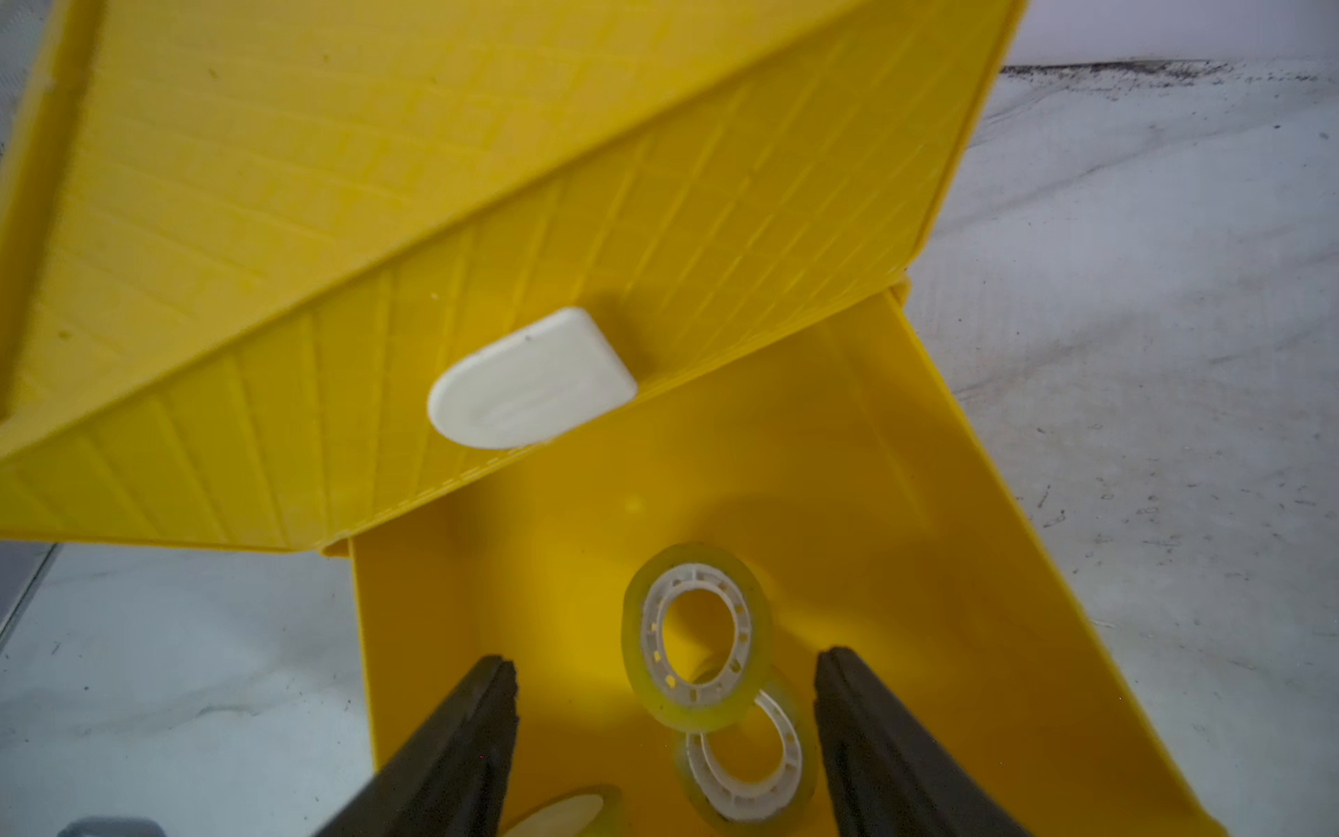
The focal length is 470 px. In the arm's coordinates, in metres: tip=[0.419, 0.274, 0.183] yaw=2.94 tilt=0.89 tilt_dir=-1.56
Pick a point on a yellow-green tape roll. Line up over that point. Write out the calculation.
Yellow-green tape roll: at (694, 707)
Where the gripper would land: (721, 653)
Gap right in the image ≈ -0.004 m
Gap up in the image ≈ -0.012 m
Image right, in the arm's axes = (cos(yaw), sin(yaw)) = (cos(2.94), sin(2.94)) = (-0.980, 0.200)
Image up, in the arm's axes = (-sin(yaw), cos(yaw)) = (-0.200, -0.980)
Move = gap right · image right + gap up · image up = -0.004 · (-0.980, 0.200) + (-0.012) · (-0.200, -0.980) = (0.006, 0.011) m
Target = tip + move = (0.419, 0.274) + (0.006, 0.011) = (0.425, 0.285) m
Distance to move = √(0.006² + 0.011²) = 0.013 m
Lined up already (within 0.02 m)? 0.013 < 0.02, so yes
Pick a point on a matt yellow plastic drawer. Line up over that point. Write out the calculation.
Matt yellow plastic drawer: at (304, 190)
Where the gripper would land: (721, 653)
Gap right in the image ≈ -0.050 m
Gap up in the image ≈ 0.074 m
Image right, in the arm's axes = (cos(yaw), sin(yaw)) = (cos(2.94), sin(2.94)) = (-0.980, 0.200)
Image up, in the arm's axes = (-sin(yaw), cos(yaw)) = (-0.200, -0.980)
Move = gap right · image right + gap up · image up = -0.050 · (-0.980, 0.200) + 0.074 · (-0.200, -0.980) = (0.034, -0.083) m
Target = tip + move = (0.419, 0.274) + (0.034, -0.083) = (0.453, 0.191) m
Distance to move = √(0.034² + (-0.083)²) = 0.090 m
Lined up already (within 0.02 m)? 0.090 ≥ 0.02, so no
